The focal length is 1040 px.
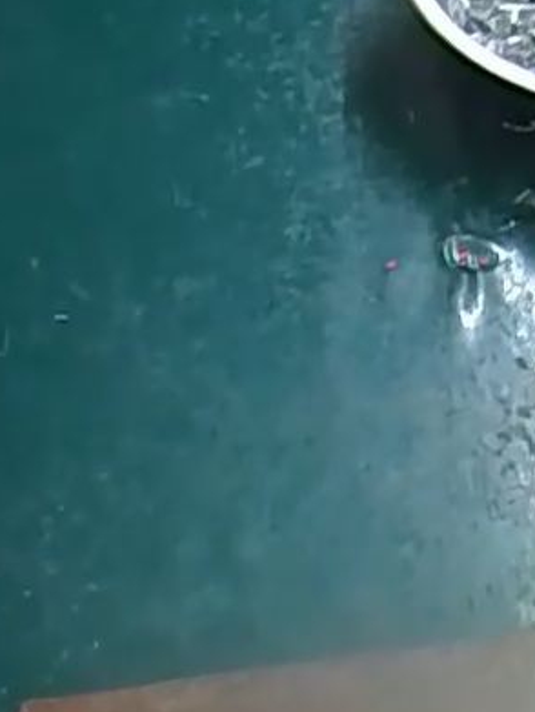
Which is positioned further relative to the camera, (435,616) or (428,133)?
(428,133)

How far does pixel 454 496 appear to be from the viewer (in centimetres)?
28.9

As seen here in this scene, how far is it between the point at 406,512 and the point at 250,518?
44mm

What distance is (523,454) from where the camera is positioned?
297 millimetres

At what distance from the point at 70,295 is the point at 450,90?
0.470 feet

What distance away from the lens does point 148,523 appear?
287 millimetres

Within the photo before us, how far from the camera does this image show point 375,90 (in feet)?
1.186

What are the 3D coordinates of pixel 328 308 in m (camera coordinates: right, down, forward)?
(0.019, -0.014, 0.322)

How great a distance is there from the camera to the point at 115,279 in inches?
12.76

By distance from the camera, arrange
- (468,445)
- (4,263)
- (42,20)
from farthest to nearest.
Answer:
1. (42,20)
2. (4,263)
3. (468,445)

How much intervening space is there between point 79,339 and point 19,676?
10.2 centimetres

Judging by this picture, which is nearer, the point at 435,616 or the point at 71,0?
the point at 435,616

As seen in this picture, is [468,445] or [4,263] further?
[4,263]

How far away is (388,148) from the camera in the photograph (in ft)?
1.142

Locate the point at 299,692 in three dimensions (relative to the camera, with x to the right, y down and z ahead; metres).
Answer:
(0.008, 0.083, 0.249)

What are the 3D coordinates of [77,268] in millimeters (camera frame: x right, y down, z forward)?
(-58, -26, 327)

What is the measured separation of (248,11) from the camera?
0.377 meters

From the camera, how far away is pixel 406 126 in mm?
350

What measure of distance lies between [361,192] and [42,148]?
105 millimetres

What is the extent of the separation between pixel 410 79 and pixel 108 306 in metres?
0.129

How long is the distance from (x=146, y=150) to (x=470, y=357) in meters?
0.126

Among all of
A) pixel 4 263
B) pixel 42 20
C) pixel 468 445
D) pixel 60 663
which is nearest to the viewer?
pixel 60 663

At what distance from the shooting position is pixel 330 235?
1.098 feet
